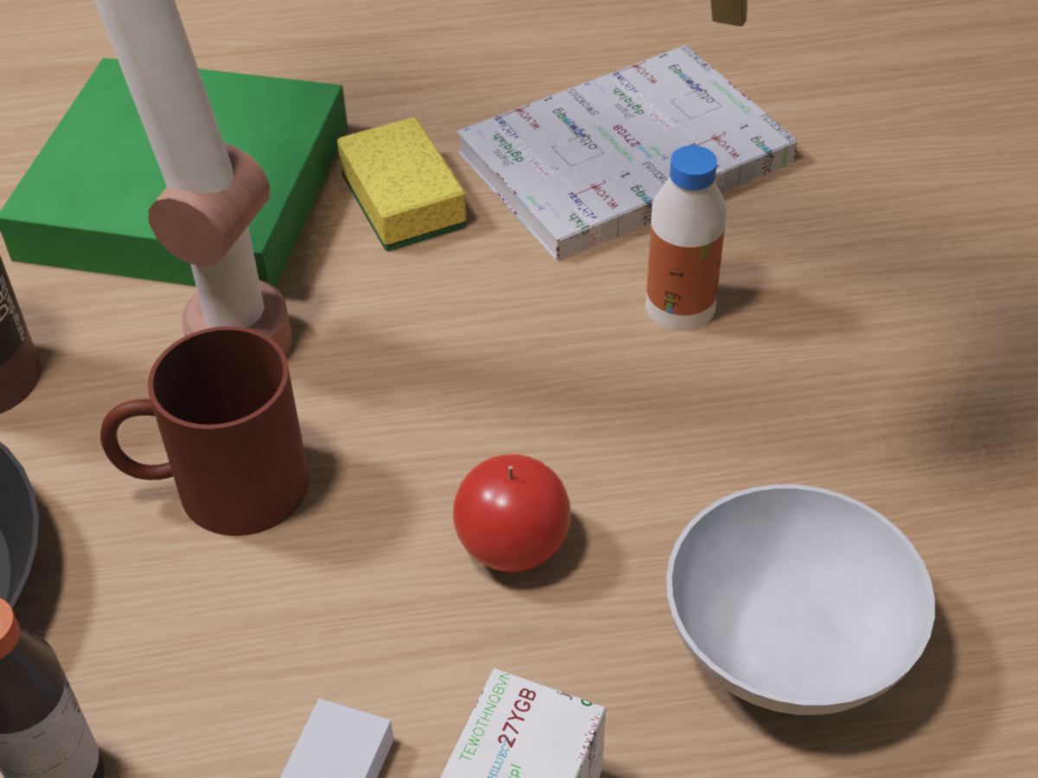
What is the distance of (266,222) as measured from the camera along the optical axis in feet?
3.458

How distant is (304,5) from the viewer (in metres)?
1.316

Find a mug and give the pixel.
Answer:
(226, 459)

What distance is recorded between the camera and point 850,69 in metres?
1.240

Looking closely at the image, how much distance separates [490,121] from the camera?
1.166 meters

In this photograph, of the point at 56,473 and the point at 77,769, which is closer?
the point at 77,769

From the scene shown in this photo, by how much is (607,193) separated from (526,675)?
16.00 inches

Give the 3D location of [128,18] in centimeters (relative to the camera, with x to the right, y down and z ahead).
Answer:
(-21.7, -20.6, 82.2)

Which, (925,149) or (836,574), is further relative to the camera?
(925,149)

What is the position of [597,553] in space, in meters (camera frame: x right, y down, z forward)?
(0.048, 0.101, 0.909)

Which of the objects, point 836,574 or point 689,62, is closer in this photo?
point 836,574

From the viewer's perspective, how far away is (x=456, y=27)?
4.233 feet

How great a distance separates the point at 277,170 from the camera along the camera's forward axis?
109.3 centimetres

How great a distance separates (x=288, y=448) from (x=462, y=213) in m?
0.281

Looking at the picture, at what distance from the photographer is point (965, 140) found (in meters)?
1.175

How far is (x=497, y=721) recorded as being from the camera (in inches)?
29.77

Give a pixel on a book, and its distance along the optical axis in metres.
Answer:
(618, 148), 1.141 metres

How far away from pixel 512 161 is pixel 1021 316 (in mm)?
390

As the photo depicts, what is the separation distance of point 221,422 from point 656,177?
0.383 metres
